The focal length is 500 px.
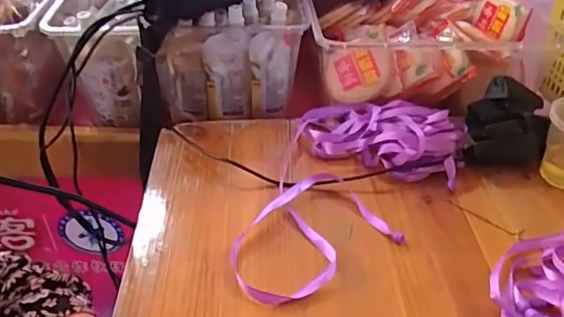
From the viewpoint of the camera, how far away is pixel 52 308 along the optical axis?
0.30 meters

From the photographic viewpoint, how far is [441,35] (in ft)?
2.08

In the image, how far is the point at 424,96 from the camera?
60.6cm

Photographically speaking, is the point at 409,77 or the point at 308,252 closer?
the point at 308,252

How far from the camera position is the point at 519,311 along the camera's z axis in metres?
0.37

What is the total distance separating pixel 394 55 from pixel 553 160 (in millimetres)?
209

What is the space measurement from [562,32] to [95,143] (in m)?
0.59

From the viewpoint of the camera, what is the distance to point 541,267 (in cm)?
41.0

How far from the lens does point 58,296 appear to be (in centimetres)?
30.9

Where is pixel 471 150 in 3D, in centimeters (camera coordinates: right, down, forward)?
(20.1, -0.8, 51.8)

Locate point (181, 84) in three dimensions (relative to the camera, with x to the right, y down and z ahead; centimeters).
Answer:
(-12.1, -9.0, 61.2)

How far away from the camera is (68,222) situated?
0.71 m

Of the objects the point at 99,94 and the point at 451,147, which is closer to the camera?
the point at 451,147

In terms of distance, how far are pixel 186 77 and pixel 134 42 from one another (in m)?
0.07

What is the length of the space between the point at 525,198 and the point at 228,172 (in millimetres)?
302

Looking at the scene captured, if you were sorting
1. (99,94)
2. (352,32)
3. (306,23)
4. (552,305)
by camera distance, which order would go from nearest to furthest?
(552,305)
(306,23)
(99,94)
(352,32)

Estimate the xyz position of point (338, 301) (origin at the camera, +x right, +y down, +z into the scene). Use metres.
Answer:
(0.044, 0.111, 0.387)

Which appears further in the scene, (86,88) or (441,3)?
(441,3)

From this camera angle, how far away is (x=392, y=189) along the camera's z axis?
49.7cm

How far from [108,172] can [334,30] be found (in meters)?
0.38

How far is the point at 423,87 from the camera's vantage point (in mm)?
593

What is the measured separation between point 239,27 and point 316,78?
0.504ft

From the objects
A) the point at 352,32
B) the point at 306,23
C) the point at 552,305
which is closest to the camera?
the point at 552,305
